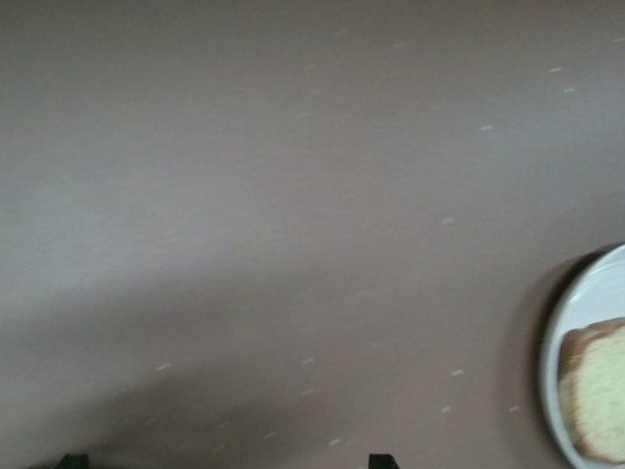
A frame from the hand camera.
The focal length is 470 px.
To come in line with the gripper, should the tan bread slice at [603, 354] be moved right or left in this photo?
left

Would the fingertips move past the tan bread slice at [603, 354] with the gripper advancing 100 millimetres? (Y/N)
N

